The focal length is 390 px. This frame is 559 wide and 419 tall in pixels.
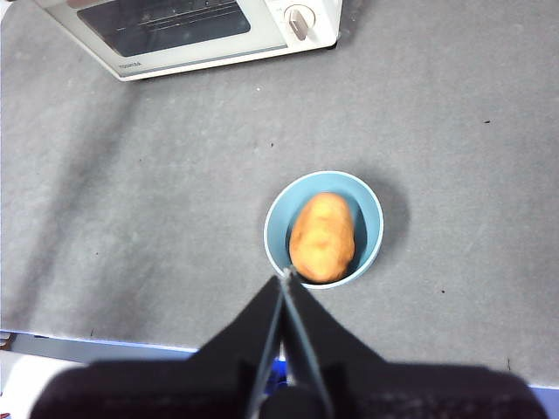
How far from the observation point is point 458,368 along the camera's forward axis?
58 mm

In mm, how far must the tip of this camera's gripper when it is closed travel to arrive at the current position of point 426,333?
282

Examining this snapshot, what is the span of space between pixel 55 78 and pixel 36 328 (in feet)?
1.567

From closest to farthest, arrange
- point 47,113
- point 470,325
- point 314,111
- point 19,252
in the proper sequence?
1. point 470,325
2. point 314,111
3. point 19,252
4. point 47,113

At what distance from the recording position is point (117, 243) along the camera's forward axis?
21.52 inches

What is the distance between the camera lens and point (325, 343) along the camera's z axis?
0.087 meters

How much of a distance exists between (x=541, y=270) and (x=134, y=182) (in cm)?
51.1

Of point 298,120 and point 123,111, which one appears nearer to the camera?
point 298,120

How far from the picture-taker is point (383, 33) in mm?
512

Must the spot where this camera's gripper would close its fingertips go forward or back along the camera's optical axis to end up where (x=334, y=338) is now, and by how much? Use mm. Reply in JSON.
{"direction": "back", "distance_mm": 45}

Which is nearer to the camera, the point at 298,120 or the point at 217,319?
the point at 217,319

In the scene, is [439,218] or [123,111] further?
[123,111]

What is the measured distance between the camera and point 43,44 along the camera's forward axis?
0.828m

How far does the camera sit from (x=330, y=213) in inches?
14.97

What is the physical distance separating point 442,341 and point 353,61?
353mm

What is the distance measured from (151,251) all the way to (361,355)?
48.0cm

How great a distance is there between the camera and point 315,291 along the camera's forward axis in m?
0.419

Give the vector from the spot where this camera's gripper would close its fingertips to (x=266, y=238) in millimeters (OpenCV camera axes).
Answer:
(-20, 5, 266)

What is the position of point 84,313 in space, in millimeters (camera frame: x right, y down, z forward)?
(-267, 140, 522)

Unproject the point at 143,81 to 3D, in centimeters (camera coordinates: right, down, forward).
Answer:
(-23.7, -21.1, 65.7)

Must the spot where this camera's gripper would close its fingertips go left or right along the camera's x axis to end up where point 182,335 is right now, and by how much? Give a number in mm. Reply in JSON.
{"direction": "left", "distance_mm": 122}

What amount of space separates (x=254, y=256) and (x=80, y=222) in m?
0.298

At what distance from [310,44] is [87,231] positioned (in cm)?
40.8

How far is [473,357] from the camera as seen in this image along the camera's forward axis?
0.346 metres

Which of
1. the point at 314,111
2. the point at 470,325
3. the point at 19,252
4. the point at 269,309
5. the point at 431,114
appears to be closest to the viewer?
the point at 269,309

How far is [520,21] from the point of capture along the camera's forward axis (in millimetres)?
447

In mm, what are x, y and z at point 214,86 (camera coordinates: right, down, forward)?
(-108, -182, 591)
